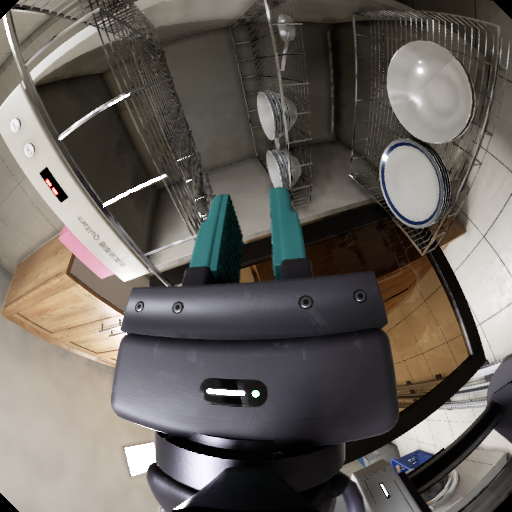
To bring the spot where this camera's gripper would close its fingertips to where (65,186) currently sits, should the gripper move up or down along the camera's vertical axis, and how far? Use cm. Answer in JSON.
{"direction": "up", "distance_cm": 10.3}

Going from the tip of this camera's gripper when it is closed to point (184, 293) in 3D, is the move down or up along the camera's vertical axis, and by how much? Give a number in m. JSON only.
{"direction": "down", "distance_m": 0.039}

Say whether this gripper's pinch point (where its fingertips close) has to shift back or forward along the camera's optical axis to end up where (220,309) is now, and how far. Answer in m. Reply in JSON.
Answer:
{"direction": "back", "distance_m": 0.063}

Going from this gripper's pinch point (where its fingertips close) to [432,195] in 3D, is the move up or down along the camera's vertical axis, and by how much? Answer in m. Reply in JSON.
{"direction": "up", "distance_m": 0.095}

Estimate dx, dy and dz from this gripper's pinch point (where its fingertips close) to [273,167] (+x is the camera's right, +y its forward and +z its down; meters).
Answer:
(0.049, 0.414, -0.218)

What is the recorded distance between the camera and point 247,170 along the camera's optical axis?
26.96 inches

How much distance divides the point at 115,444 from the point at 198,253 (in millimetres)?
2144

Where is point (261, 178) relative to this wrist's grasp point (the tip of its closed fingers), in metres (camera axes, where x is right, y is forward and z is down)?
(0.018, 0.511, -0.222)

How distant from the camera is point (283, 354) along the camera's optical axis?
53 mm

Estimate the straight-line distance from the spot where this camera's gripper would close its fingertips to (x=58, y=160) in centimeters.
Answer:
38.0

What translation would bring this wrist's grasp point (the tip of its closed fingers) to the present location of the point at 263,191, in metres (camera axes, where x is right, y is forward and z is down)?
(0.023, 0.467, -0.163)

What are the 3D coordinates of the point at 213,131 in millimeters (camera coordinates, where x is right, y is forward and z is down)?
(-146, 624, -427)

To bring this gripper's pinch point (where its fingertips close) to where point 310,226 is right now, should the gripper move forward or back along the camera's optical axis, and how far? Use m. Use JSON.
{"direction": "forward", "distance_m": 0.356}

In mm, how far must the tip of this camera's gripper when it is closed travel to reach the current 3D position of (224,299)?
74

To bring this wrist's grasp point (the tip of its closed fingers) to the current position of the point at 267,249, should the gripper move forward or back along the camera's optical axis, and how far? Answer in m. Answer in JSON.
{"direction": "forward", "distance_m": 0.341}

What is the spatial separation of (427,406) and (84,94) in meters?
1.047

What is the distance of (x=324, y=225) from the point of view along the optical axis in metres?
0.481

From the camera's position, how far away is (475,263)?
556 mm

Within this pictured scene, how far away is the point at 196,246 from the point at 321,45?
0.824 meters

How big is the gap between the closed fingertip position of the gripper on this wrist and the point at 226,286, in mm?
69
